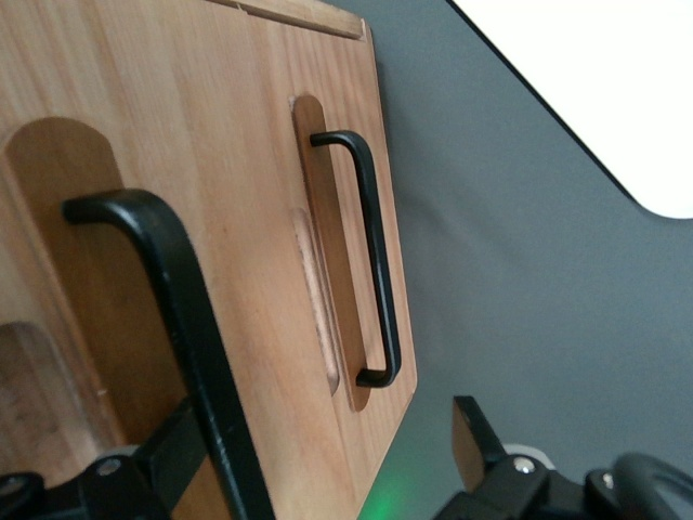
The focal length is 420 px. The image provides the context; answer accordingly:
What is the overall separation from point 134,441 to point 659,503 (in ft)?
0.447

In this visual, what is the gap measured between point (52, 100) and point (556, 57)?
0.292 metres

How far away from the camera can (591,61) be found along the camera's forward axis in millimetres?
273

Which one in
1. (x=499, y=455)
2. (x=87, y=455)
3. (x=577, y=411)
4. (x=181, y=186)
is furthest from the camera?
(x=577, y=411)

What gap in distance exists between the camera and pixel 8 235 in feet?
0.338

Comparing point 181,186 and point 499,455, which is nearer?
point 499,455

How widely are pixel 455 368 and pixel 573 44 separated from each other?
0.287 metres

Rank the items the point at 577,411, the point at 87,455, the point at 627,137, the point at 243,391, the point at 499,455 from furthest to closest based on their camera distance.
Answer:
the point at 577,411
the point at 627,137
the point at 243,391
the point at 87,455
the point at 499,455

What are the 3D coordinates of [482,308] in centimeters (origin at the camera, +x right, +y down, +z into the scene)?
(11.7, 4.3, 37.3)

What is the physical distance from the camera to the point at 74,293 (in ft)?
0.376

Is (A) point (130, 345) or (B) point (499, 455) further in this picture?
(A) point (130, 345)

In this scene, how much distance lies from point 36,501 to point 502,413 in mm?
391

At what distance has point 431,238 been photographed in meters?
0.371

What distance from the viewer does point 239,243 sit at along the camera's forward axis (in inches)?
7.21

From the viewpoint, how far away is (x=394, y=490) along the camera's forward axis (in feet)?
1.661

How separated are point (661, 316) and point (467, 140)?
0.200 meters

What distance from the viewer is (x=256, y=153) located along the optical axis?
19.5cm

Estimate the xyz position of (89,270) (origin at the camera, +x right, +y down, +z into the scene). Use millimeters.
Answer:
(-75, 3, 118)

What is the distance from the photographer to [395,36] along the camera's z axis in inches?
12.69

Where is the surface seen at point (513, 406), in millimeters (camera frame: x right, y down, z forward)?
(154, 140, 395)

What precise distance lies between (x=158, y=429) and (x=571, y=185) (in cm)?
30.7

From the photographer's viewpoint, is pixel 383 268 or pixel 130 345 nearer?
pixel 130 345

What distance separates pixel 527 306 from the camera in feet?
1.164
